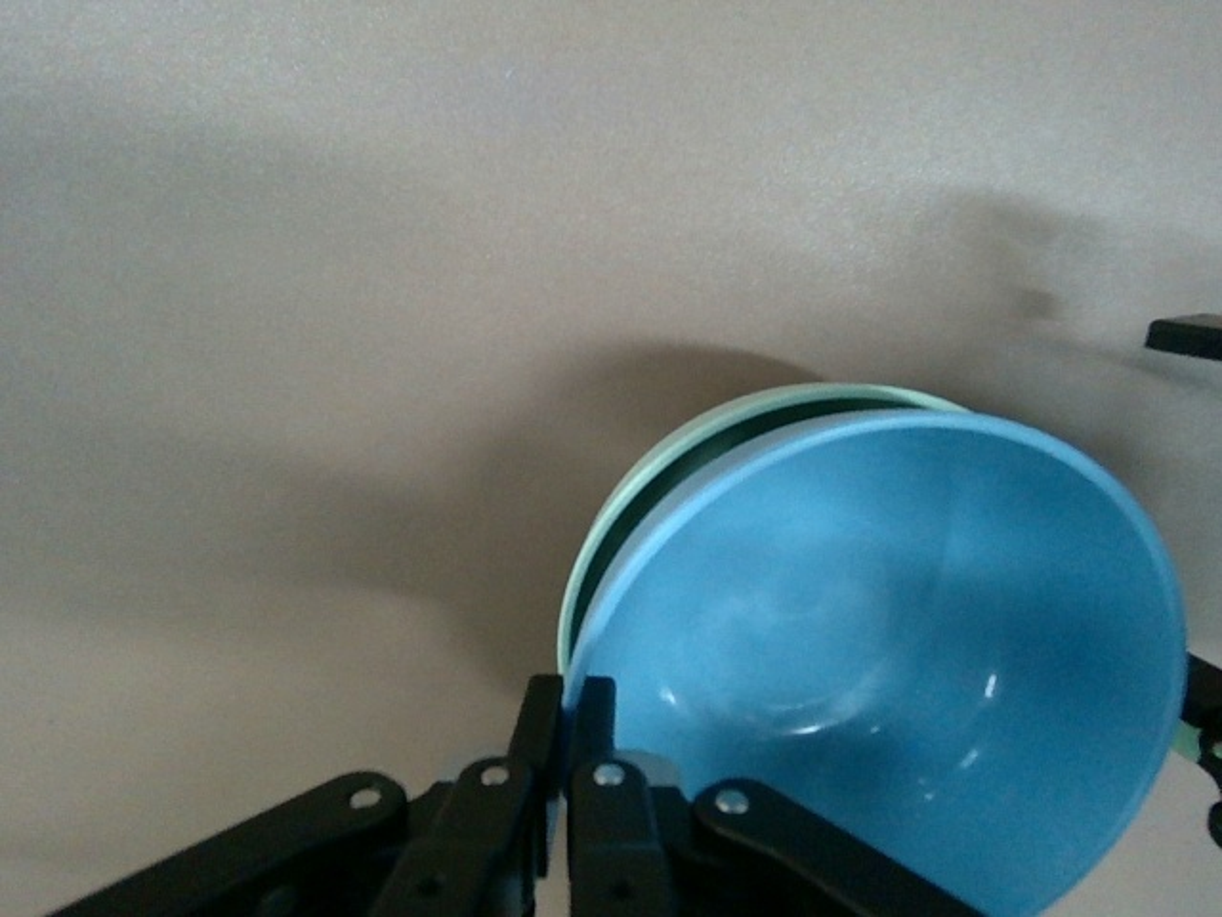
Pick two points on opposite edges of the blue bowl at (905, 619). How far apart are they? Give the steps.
Real size ~ 12.2 cm
Edges: (640, 523), (1171, 735)
Size in the image = sqrt((1171 - 640)**2 + (735 - 523)**2) = 572 px
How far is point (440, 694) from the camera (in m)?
0.241
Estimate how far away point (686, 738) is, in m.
0.198
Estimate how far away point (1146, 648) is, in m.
0.158
